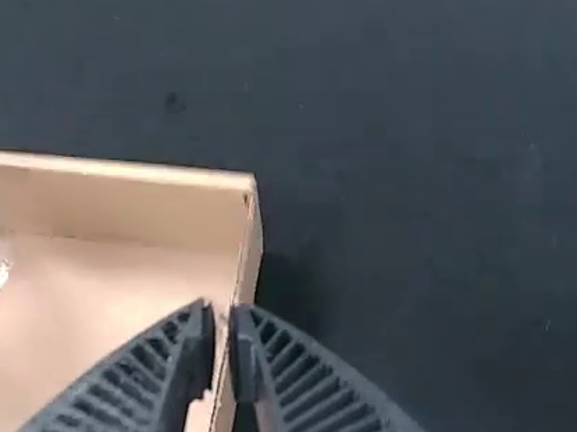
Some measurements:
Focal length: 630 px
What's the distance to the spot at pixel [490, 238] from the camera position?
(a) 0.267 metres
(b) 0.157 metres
(a) 0.267 metres
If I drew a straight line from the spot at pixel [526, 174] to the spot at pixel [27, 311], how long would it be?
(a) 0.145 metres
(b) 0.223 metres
(b) 0.223 metres
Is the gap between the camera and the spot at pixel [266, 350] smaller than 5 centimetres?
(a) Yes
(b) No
(b) No
